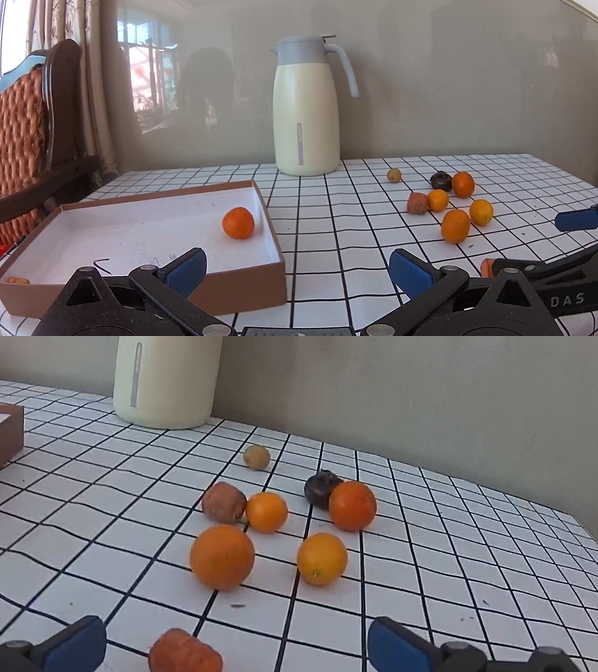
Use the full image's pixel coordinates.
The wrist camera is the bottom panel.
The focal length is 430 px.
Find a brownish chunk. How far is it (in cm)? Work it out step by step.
Position in the image: (224, 502)
Opposite edges: (202, 499), (245, 506)
Size in the image = sqrt((245 - 202)^2 + (506 - 499)^2) = 44 px
Actual size ≈ 3.5 cm
Distance from the camera = focal length * actual size / size in the image = 430 * 3.5 / 44 = 34.2 cm
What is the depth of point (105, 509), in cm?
33.7
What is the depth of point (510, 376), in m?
0.510
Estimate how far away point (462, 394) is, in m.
0.543
